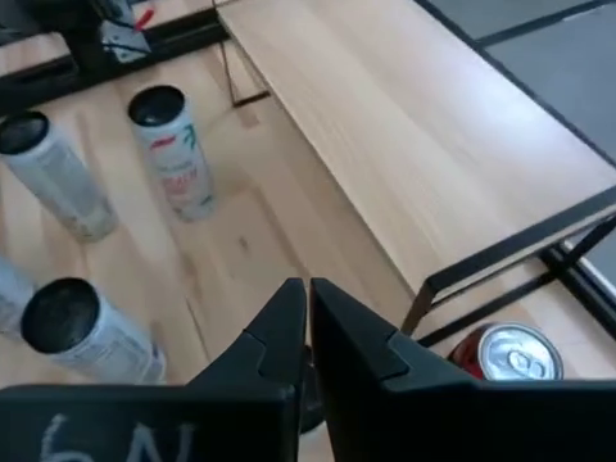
point [60, 348] distance to camera	26.2 cm
point [221, 220] to point [507, 96] straight line	31.8 cm
real distance point [408, 367] to point [436, 256]	24.8 cm
extra camera distance point [221, 220] compared to point [408, 367]	42.7 cm
point [144, 108] z distance from camera	37.1 cm
viewer distance to point [511, 315]	43.3 cm
point [436, 256] range from camera	30.0 cm
